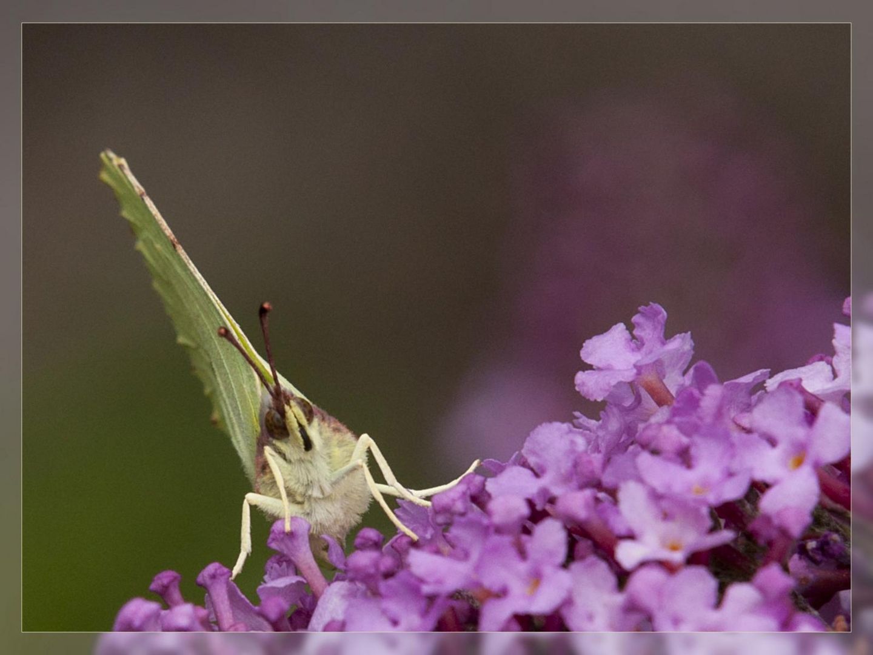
### Camera-to-butterfly seen at column 261, row 395 range? In m, please.
0.113

### Estimate how far from the lens the spot at pixel column 758, row 356 is. In m, please.
0.141

### Between the butterfly seen at column 261, row 395 and the spot at pixel column 758, row 356, how far is it? In m, please.
0.052

### how far between the spot at pixel column 635, row 557 and the spot at pixel column 306, row 432
In m, please.
0.035

